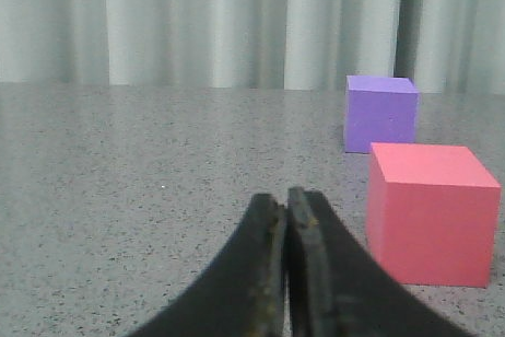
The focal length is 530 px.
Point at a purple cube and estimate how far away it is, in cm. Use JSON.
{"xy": [383, 103], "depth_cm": 47.6}
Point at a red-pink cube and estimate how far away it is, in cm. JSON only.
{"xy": [433, 201], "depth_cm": 28.3}
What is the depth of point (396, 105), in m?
0.476
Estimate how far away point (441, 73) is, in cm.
73.1
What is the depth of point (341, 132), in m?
0.548
